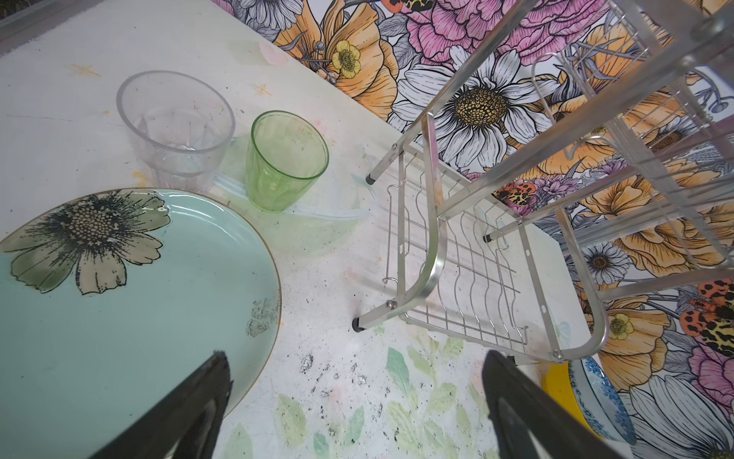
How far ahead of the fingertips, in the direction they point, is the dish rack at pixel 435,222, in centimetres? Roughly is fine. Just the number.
16
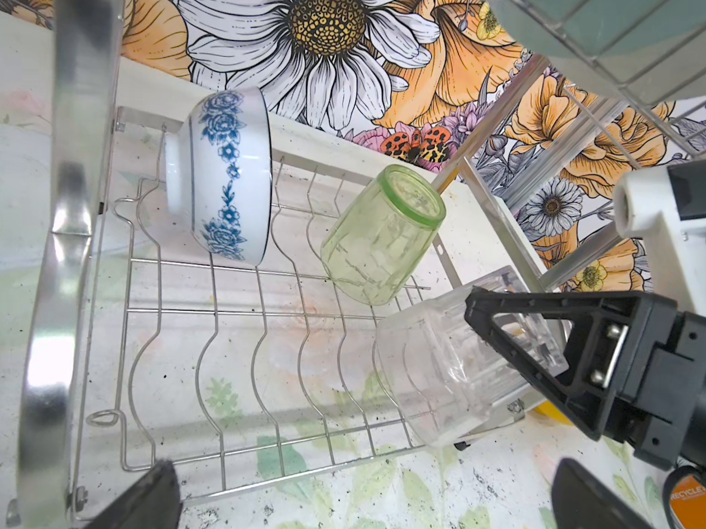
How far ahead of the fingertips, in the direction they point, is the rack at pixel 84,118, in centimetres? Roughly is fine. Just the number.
5
